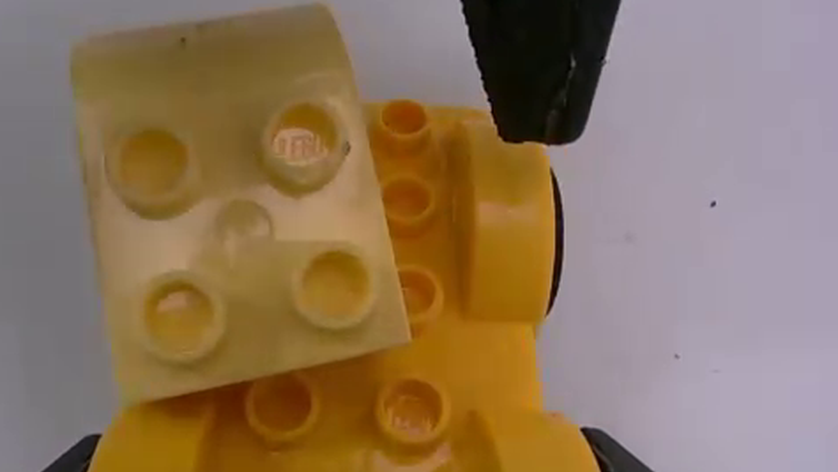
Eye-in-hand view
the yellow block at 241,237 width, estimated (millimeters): 31
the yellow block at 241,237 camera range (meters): 0.076
